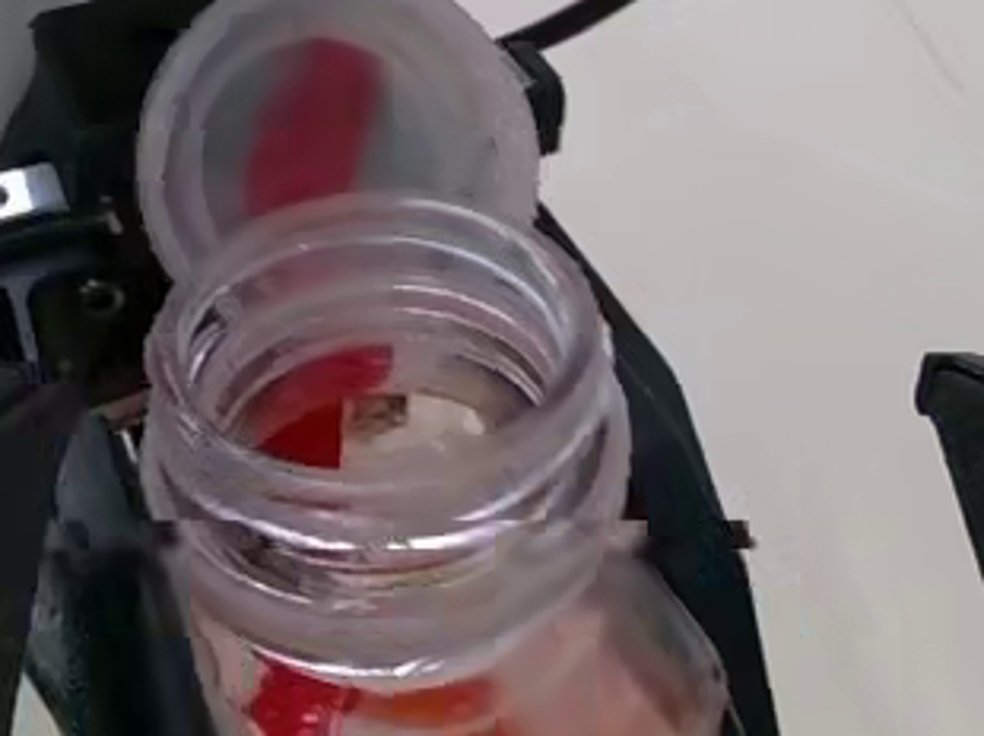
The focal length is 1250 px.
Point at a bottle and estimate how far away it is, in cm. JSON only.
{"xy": [468, 709], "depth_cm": 10.1}
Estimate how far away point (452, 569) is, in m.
0.094
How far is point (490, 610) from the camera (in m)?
0.095
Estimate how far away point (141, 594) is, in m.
0.114
